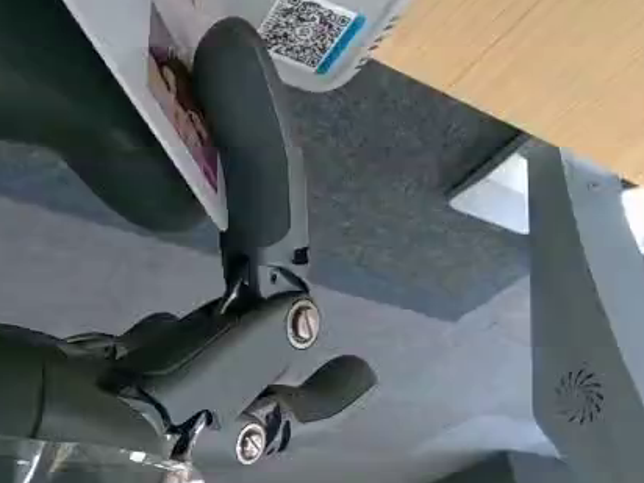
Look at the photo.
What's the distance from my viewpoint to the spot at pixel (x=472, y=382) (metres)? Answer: 2.623 metres
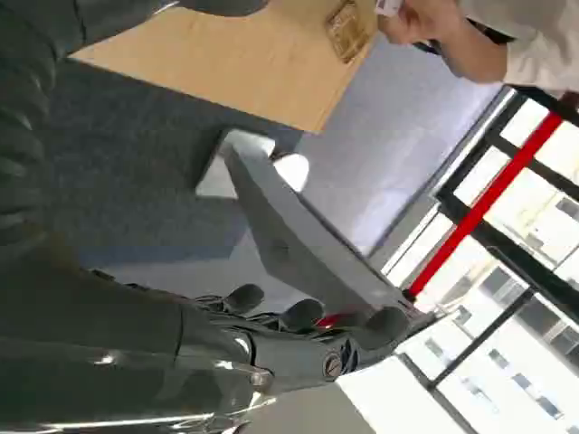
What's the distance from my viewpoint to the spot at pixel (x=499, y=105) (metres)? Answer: 2.885 metres
